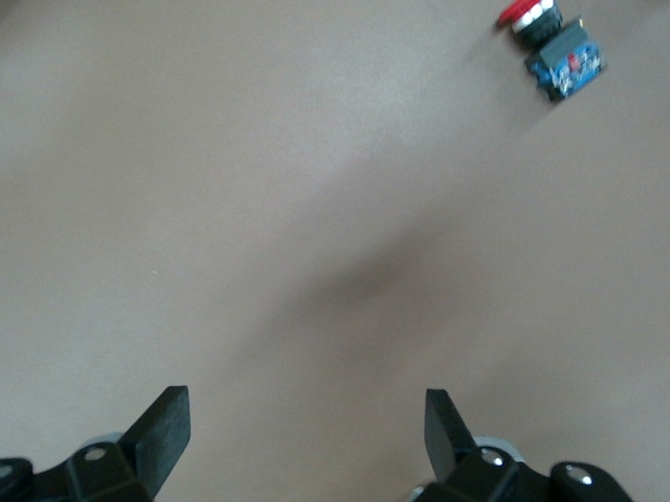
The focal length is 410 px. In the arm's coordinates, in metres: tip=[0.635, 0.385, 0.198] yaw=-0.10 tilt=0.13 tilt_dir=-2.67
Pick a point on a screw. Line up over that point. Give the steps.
Screw: pixel (492, 457)
Spot straight below the gripper: (348, 277)
Offset right in the picture ≈ 0.057 m
Offset up in the picture ≈ 0.018 m, ignoring height (the point only appears below the landing spot because of the viewpoint)
Picture right, in the arm's axes = (cos(yaw), sin(yaw)) = (cos(-0.10), sin(-0.10)) = (0.995, -0.100)
Picture up, in the arm's axes = (-sin(yaw), cos(yaw)) = (0.100, 0.995)
Move = offset right × picture right + offset up × picture up = 0.057 × (0.995, -0.100) + 0.018 × (0.100, 0.995) = (0.059, 0.012) m
Goal = tip + move = (0.635, 0.385) + (0.059, 0.012) = (0.694, 0.397) m
Length of the move = √(0.059² + 0.012²) = 0.060 m
Lined up to begin with (within 0.02 m)? 0.060 ≥ 0.02, so no
